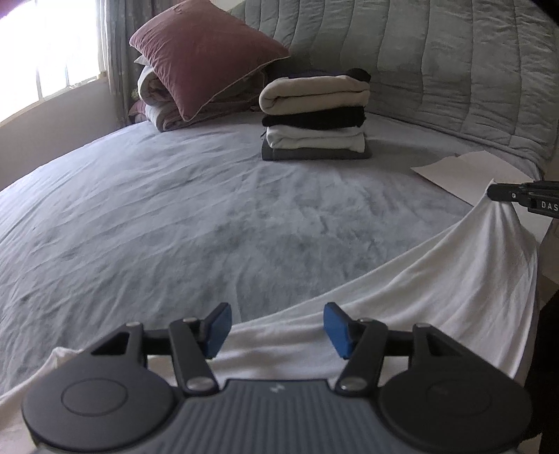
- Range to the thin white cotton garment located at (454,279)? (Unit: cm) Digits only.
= 18.0
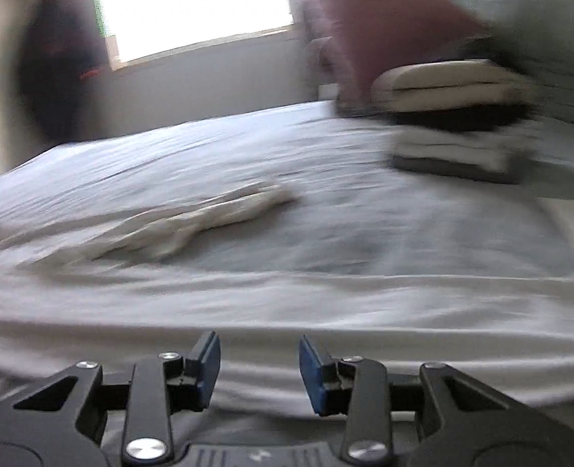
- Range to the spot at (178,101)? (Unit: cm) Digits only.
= 254.2
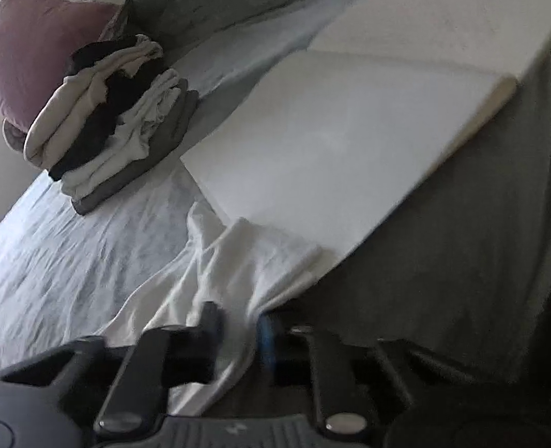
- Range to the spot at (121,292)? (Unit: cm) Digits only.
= 25.7
